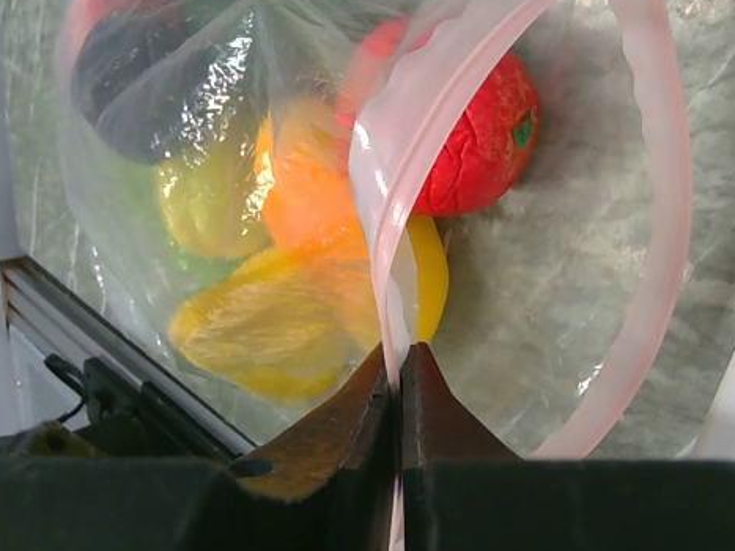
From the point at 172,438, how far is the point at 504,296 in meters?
0.320

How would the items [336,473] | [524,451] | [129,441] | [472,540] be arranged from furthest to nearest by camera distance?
[129,441], [524,451], [336,473], [472,540]

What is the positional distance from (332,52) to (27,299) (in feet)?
1.795

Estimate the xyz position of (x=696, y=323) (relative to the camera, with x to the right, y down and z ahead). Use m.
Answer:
(0.111, 0.016, 0.199)

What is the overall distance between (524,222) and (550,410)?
77 mm

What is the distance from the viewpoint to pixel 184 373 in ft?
1.519

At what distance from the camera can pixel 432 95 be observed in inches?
5.00

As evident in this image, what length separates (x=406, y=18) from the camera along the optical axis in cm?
23.5

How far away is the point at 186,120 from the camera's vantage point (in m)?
0.232

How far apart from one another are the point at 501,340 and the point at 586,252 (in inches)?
2.19

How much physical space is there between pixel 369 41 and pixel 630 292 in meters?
0.126

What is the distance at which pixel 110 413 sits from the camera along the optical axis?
20.69 inches

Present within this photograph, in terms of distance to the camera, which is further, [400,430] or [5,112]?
[5,112]

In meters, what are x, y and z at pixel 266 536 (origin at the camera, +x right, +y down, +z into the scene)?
(-0.007, 0.018, 0.043)

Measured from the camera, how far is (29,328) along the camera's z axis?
0.654 m

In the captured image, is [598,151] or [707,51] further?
[598,151]

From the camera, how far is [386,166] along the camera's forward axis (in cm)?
12.6

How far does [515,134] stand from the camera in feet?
0.645

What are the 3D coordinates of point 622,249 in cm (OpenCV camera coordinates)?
(9.0, -0.9, 21.1)

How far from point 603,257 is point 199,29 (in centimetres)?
17.1

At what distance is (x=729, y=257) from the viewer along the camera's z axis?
187 millimetres

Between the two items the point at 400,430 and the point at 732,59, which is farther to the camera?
the point at 732,59

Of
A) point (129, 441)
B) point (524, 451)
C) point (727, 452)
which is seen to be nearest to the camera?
point (727, 452)
